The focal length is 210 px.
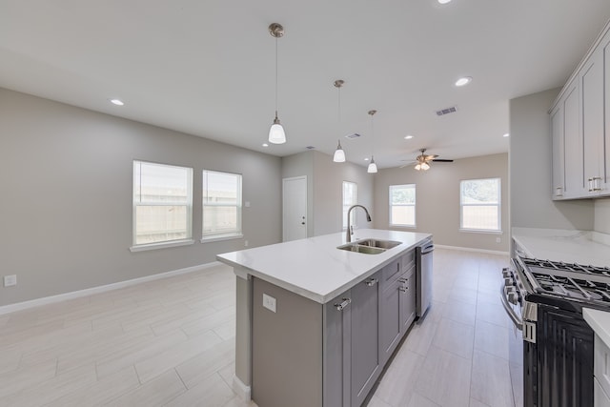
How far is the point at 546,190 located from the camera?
8.28ft

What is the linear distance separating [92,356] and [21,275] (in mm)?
1948

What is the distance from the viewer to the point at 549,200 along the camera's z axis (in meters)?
2.51

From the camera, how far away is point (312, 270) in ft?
4.36

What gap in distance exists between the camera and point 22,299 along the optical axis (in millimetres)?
2668

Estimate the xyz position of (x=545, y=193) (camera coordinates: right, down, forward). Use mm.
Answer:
(2885, -126, 2529)

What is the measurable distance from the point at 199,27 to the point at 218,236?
3783mm

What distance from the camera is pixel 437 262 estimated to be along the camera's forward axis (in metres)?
4.75

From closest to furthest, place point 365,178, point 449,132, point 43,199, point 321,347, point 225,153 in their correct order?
point 321,347
point 43,199
point 449,132
point 225,153
point 365,178

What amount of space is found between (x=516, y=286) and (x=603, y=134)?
1292mm

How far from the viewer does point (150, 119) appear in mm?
3494

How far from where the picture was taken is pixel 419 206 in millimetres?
6801

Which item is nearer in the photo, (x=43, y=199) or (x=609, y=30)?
(x=609, y=30)

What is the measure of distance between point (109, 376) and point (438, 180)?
25.1 feet

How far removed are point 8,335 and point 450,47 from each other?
5.06m

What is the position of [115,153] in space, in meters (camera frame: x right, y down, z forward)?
(-3.00, -0.79, 3.34)

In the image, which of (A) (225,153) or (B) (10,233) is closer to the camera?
(B) (10,233)

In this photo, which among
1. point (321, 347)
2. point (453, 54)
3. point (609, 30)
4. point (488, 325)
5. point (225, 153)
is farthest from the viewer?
point (225, 153)

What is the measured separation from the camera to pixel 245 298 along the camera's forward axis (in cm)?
144

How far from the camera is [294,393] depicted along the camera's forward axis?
1.16 m

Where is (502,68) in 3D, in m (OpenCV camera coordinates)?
(2.01, -1.37, 2.14)

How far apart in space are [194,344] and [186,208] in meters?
2.83

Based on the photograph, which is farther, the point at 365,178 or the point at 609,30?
the point at 365,178
